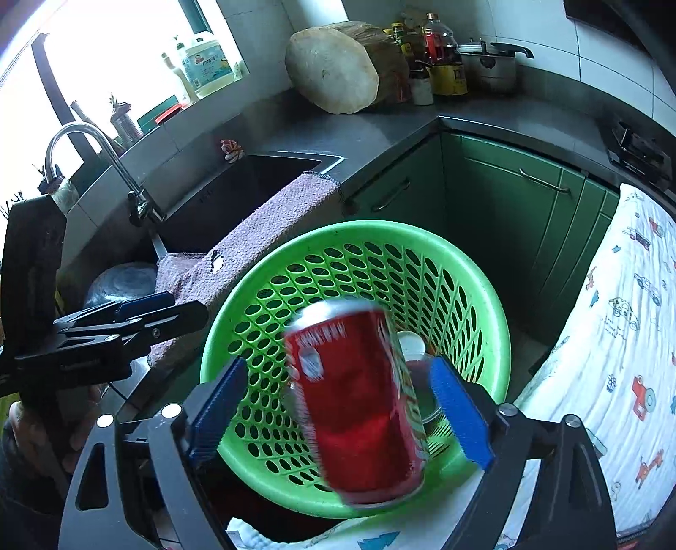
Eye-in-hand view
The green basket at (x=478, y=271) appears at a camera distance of 195 mm.
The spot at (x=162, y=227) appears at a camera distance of 565 mm.
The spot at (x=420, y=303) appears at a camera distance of 302 mm.
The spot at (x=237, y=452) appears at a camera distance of 164 mm.
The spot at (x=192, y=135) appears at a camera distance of 576 mm.
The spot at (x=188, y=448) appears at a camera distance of 57 mm.
